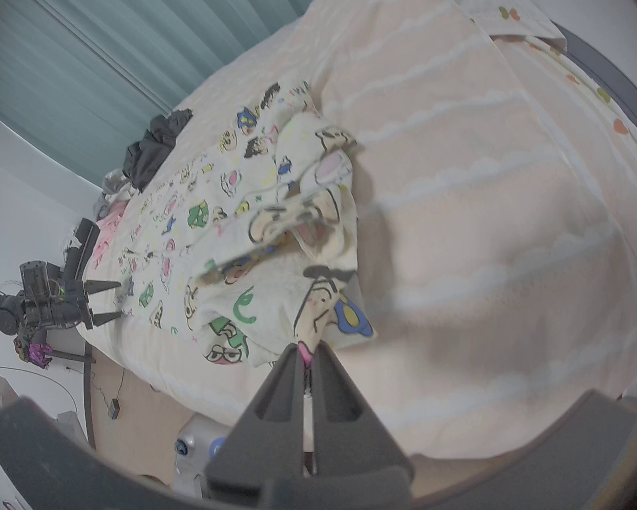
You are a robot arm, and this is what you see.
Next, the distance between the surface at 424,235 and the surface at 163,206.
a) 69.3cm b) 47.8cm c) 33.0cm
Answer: b
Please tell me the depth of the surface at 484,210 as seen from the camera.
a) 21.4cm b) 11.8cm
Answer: b
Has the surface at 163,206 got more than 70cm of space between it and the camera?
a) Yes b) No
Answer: b
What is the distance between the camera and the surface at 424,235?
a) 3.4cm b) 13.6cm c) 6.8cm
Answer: b
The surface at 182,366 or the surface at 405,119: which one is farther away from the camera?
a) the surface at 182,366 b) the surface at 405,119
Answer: a
